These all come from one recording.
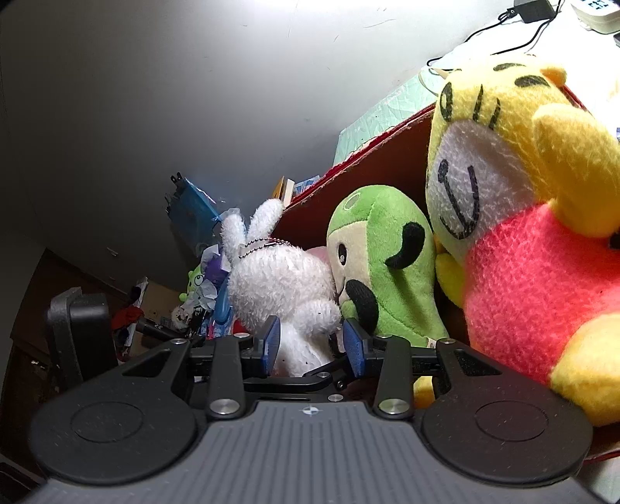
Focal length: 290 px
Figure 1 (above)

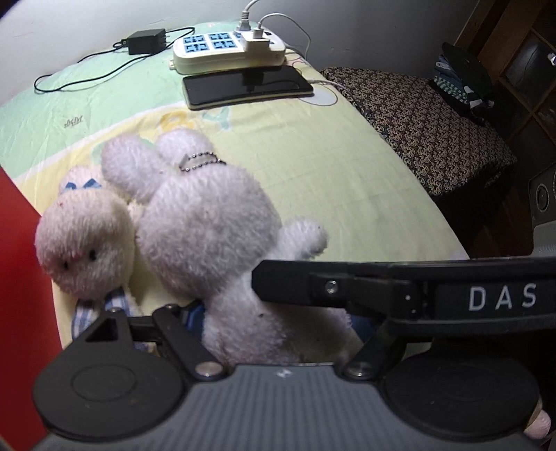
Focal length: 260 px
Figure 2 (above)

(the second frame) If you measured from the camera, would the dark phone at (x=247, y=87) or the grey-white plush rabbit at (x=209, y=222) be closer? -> grey-white plush rabbit
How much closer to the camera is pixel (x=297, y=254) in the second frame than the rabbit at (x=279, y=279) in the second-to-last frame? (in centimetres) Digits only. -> 4.7
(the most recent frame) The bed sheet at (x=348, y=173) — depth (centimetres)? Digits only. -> 25.9
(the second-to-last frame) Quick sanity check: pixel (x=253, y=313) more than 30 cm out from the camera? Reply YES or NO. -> NO.
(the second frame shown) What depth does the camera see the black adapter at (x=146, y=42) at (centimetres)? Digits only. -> 30.3
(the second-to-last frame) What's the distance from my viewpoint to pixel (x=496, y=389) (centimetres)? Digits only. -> 5.5
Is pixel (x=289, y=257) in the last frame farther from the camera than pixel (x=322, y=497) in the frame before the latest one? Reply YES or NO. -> YES.
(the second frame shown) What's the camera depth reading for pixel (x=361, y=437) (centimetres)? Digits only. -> 3.6
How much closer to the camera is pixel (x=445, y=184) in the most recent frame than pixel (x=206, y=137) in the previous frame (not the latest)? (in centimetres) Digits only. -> 21.3
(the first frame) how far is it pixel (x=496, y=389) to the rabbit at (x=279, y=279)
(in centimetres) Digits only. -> 14.1
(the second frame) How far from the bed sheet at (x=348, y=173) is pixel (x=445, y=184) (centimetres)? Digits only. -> 36.9
